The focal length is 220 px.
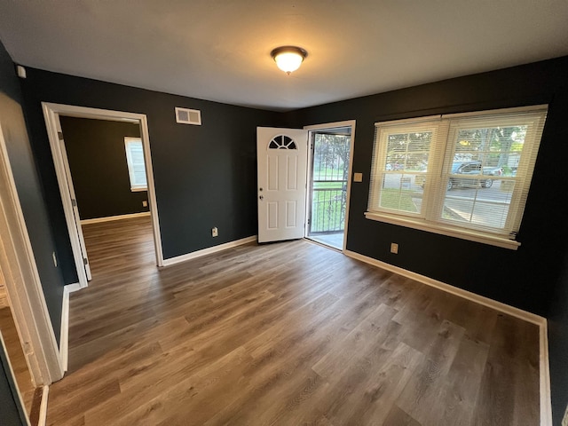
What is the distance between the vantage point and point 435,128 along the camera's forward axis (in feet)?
8.25

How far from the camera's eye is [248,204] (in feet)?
13.3

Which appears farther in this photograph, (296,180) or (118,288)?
(296,180)

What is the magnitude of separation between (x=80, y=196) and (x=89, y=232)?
1128mm

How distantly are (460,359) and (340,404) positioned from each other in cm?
105

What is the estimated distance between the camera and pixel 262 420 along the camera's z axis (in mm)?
1308

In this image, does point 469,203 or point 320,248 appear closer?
point 469,203

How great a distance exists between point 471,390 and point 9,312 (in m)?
4.01

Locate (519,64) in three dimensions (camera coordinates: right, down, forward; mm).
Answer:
(2083, -1314, 1966)

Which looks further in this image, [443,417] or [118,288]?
[118,288]

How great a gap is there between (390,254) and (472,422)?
75.8 inches

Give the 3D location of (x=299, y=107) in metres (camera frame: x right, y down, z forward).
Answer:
(0.27, -1.83, 3.88)

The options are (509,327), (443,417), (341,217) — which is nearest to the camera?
(443,417)

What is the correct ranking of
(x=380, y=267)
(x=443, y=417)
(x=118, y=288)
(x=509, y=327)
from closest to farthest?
(x=443, y=417) < (x=509, y=327) < (x=118, y=288) < (x=380, y=267)

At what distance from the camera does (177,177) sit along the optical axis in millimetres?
3137

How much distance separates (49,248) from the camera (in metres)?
2.03

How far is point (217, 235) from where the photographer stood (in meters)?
3.71

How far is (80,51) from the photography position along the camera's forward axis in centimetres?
179

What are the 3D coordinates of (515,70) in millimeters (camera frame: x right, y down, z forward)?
(2081, -1282, 2002)

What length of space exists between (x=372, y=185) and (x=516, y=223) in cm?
149

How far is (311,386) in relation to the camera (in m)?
1.50

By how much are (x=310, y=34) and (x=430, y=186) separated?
211 cm

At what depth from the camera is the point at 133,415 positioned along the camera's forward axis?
1.32 m
